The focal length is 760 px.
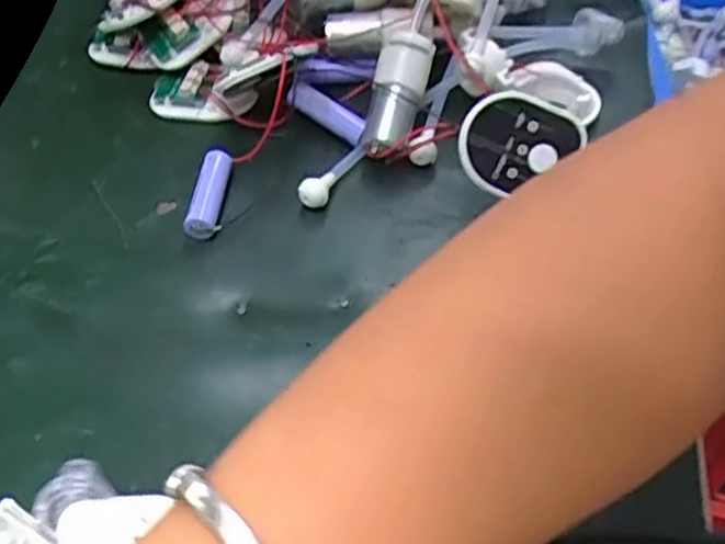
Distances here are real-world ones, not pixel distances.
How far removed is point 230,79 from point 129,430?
186mm

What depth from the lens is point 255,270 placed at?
1.143 feet

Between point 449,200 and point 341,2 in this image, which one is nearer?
point 449,200

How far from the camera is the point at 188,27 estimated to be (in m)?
0.422

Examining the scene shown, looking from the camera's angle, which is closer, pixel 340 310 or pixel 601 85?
pixel 340 310

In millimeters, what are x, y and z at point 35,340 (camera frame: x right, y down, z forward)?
(-137, 29, 319)

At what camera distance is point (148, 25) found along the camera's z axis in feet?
1.442

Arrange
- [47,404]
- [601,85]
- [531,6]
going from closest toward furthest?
[47,404] → [601,85] → [531,6]

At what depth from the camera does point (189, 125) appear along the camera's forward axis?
0.418m

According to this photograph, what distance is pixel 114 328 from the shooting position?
1.052ft

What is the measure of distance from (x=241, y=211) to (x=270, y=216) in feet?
0.049

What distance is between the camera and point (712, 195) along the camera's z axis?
0.579 ft

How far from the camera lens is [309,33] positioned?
423 mm

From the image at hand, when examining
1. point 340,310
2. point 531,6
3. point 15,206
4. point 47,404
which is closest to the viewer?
point 47,404

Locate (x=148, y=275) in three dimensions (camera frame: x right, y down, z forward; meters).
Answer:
(-0.096, 0.002, 0.343)

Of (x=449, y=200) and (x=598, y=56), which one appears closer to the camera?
(x=449, y=200)

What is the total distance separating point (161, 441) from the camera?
29.3 cm

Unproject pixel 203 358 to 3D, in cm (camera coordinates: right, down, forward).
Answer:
(-6.5, 3.5, 31.2)

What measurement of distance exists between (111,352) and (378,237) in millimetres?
135

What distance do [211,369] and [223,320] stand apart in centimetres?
2.4

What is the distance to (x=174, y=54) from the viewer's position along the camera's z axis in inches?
16.79

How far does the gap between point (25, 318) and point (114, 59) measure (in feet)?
0.634

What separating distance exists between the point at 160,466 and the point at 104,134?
0.207 meters
